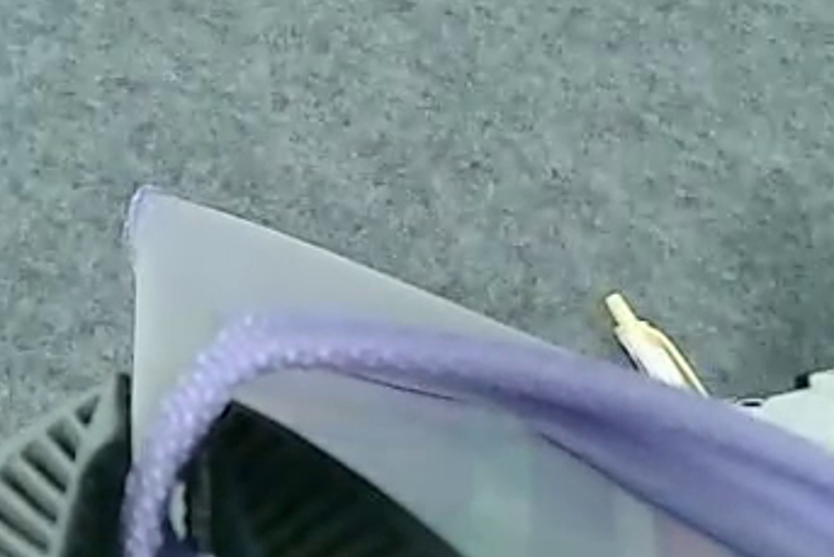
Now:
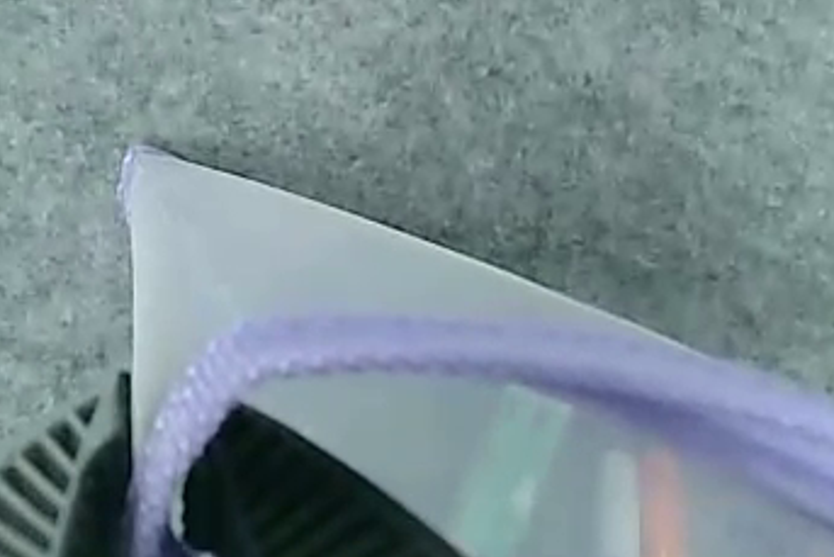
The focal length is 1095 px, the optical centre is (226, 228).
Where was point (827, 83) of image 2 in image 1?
[759, 183]
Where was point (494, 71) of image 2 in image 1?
[475, 164]
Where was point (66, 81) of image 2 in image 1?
[110, 158]
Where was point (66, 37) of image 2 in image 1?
[110, 124]
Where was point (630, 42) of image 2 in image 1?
[587, 145]
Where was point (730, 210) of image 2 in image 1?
[691, 282]
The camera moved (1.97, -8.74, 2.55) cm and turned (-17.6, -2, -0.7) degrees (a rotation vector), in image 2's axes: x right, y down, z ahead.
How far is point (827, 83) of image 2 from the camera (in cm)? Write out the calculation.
Match in image 1: (759, 183)
Lens distortion: small
With the camera's turn undone = (759, 183) rotated by (17.6, 2, 0.7) degrees = (845, -166)
Disparity in y = -166 - 83 = -249 px
Pixels from centre = -166 - 228 = -394 px
Depth = (focal length * move down - pixels from centre * move ahead) / disparity = (1095 * (-8.74) - (-394) * 2.55) / (-249) = (-9570.3 - (-1004.7)) / (-249) = -8565.6 / (-249) = 34.4 cm
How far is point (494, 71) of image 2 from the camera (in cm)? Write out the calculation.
Match in image 1: (475, 164)
Lens distortion: small
With the camera's turn undone = (475, 164) rotated by (17.6, 2, 0.7) degrees = (537, -190)
Disparity in y = -190 - 71 = -261 px
Pixels from centre = -190 - 228 = -418 px
Depth = (focal length * move down - pixels from centre * move ahead) / disparity = (1095 * (-8.74) - (-418) * 2.55) / (-261) = (-9570.3 - (-1065.9)) / (-261) = -8504.4 / (-261) = 32.6 cm
